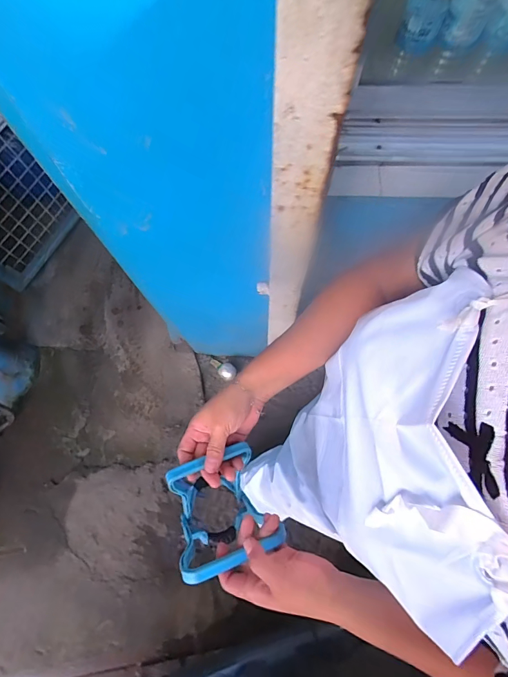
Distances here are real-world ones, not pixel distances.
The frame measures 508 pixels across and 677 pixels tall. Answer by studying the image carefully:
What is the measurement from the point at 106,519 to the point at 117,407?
405mm

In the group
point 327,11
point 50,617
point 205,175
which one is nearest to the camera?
point 327,11

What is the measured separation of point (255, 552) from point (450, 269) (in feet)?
1.061

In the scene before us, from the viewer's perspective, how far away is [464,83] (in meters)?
0.580

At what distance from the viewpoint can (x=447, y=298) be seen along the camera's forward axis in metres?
0.249

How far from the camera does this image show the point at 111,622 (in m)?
1.241

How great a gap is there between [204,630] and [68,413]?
3.022 feet

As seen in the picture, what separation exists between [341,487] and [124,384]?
4.137 ft

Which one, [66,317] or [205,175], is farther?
[66,317]

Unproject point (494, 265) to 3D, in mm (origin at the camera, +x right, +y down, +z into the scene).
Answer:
(156, -47, 234)

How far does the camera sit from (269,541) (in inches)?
16.26

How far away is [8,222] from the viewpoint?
4.305 feet

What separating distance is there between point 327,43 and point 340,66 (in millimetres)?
18

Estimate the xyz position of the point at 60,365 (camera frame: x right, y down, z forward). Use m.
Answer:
(-0.786, 0.109, 1.473)

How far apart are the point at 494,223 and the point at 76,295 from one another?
160.1 centimetres

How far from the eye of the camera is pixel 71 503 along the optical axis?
4.486ft

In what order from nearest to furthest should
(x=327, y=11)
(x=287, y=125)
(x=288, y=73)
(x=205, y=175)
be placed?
(x=327, y=11) → (x=288, y=73) → (x=287, y=125) → (x=205, y=175)

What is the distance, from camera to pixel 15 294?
1.507 metres

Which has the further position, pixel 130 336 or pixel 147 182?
pixel 130 336

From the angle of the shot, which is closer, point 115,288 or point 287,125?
point 287,125

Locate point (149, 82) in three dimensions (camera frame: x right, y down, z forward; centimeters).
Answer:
(-11.0, -26.8, 37.9)

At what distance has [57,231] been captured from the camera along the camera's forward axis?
1495 millimetres

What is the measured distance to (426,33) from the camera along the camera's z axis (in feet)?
1.737
